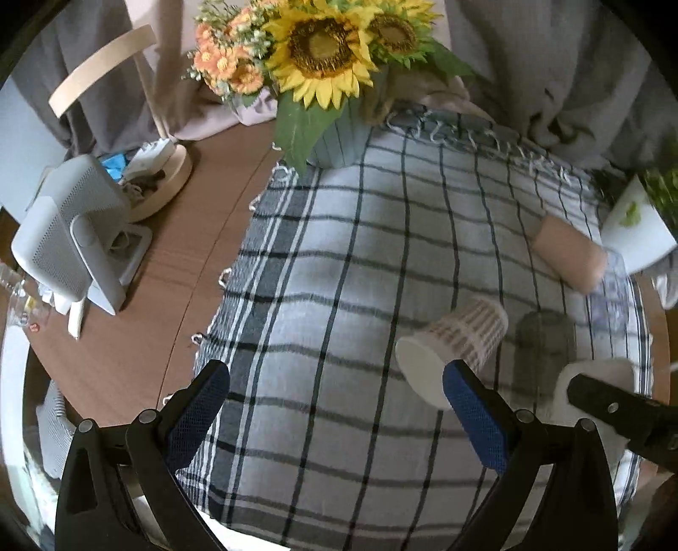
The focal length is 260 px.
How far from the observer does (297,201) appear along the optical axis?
0.322 meters

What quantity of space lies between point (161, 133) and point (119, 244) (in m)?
0.244

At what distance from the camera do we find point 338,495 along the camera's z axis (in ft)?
0.606

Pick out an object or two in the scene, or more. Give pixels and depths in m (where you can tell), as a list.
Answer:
- white fan [72,233]
- clear glass [610,292]
- cloth [339,296]: 0.264 m
- pink cup [568,254]
- checked paper cup [454,347]: 0.174 m
- sunflower vase [339,140]: 0.294 m

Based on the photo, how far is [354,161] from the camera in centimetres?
34.9

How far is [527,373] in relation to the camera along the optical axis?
0.218m

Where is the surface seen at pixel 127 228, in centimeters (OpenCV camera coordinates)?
(-35.2, -10.0, 32.7)

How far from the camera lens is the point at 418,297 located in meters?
0.260

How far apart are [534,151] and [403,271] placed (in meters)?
0.370

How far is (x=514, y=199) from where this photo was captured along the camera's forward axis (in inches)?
12.41

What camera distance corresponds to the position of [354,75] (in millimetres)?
154

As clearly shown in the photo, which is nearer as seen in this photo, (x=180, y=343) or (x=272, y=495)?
(x=272, y=495)

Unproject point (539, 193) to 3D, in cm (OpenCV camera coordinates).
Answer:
(34.9, -16.2, 32.3)

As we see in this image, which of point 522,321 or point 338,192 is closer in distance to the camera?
point 522,321

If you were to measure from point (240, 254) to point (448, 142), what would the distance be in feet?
1.236

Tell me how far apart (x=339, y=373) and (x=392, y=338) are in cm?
6.1

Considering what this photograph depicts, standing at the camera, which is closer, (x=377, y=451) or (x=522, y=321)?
(x=377, y=451)

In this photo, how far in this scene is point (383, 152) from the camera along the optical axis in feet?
1.176
